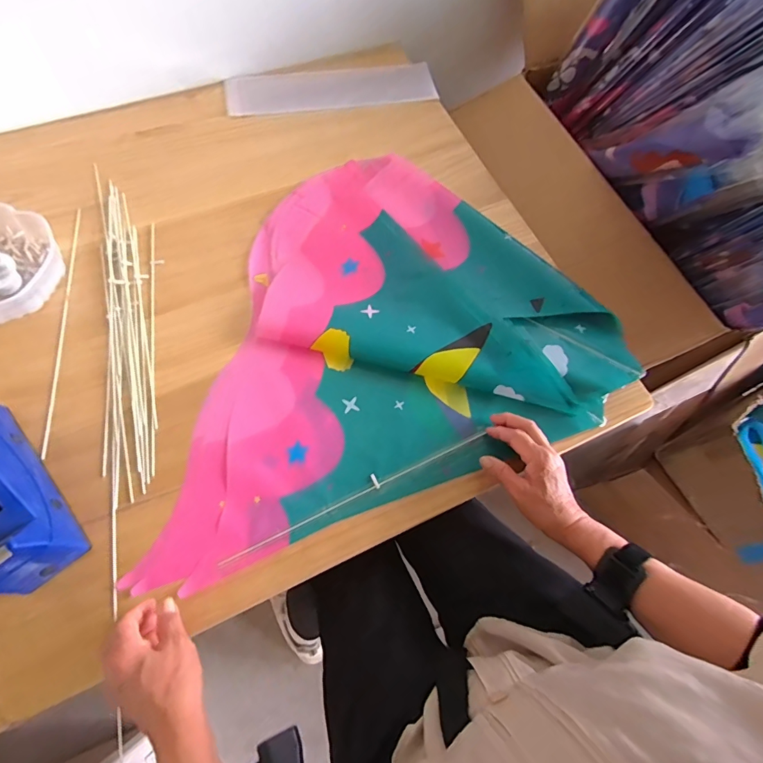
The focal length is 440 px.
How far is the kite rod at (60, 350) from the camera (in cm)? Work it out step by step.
Edge pixels: (79, 210), (43, 461)
True size ≈ 32.1 cm
Size in pixels = √((79 − 43)² + (461 − 210)²) = 254 px
Distance from the camera = focal length × true size / size in pixels = 440 × 32.1 / 254 = 55.6 cm
